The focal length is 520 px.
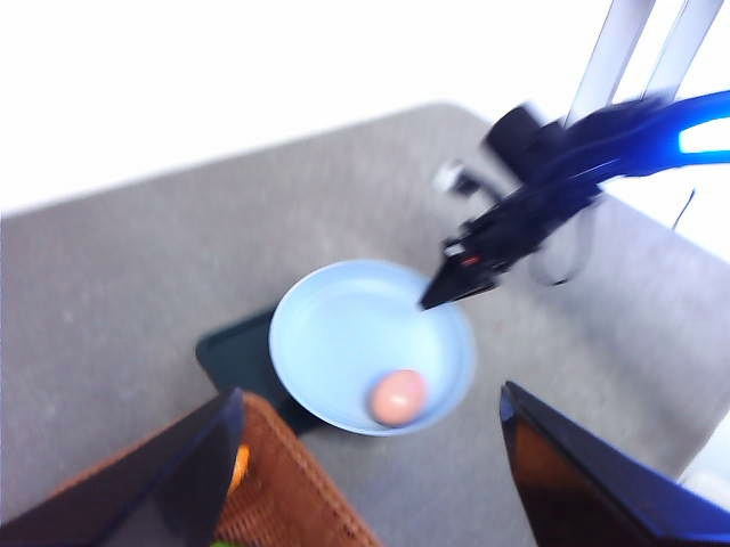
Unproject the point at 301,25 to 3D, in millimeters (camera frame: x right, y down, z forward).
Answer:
(-129, -410, 862)

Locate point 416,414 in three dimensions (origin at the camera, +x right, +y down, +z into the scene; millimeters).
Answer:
(38, 146, 534)

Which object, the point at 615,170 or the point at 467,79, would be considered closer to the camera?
the point at 615,170

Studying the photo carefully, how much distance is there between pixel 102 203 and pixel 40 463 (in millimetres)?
415

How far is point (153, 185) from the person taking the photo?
2.693 feet

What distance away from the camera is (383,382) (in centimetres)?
55.3

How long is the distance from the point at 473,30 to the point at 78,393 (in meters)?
1.053

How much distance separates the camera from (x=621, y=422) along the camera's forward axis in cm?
61.5

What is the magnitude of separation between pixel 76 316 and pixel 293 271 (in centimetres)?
26.5

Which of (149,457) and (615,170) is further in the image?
(615,170)

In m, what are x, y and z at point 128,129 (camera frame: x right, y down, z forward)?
(-0.372, -0.213, 0.771)

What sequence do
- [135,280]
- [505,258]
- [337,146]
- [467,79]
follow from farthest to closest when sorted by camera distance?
[467,79]
[337,146]
[135,280]
[505,258]

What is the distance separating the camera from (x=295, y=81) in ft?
3.028

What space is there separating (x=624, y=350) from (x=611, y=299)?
102mm

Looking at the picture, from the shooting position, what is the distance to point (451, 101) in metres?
1.233

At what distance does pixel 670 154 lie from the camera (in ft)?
1.302

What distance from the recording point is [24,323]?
593 millimetres

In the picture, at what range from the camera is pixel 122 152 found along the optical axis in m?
0.786

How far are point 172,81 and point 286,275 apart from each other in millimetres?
342

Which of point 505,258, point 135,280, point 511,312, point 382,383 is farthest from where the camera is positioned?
point 511,312

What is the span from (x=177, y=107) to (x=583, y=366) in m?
0.698

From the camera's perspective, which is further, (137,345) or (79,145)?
(79,145)

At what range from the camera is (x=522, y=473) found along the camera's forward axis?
4.41 inches
